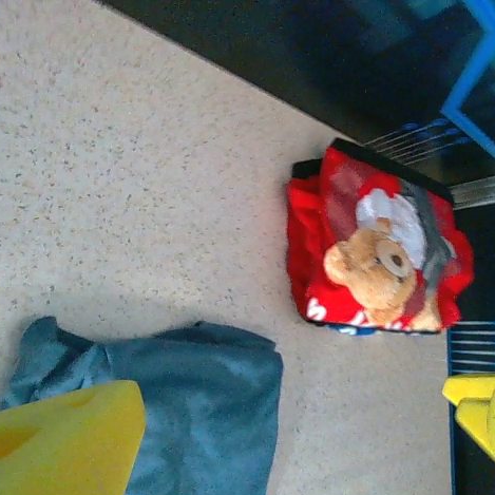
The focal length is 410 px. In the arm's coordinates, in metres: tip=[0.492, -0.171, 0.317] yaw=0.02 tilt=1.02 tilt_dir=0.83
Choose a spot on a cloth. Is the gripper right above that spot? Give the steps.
Cloth: at (349, 192)
Spot straight below the gripper: (8, 353)
Offset right in the picture ~ 0.301 m
Offset up in the picture ~ 0.180 m
Picture right, in the arm's axes = (cos(yaw), sin(yaw)) = (cos(0.02), sin(0.02)) = (1.000, 0.020)
Picture up, in the arm's axes = (-sin(yaw), cos(yaw)) = (-0.020, 1.000)
Move = offset right * picture right + offset up * picture up = 0.301 * (1.000, 0.020) + 0.180 * (-0.020, 1.000) = (0.297, 0.186) m
Target = tip + move = (0.492, -0.171) + (0.297, 0.186) = (0.789, 0.015) m
Length of the move = sqrt(0.297**2 + 0.186**2) = 0.350 m
Lined up (within 0.02 m)? 0.350 >= 0.02, so no
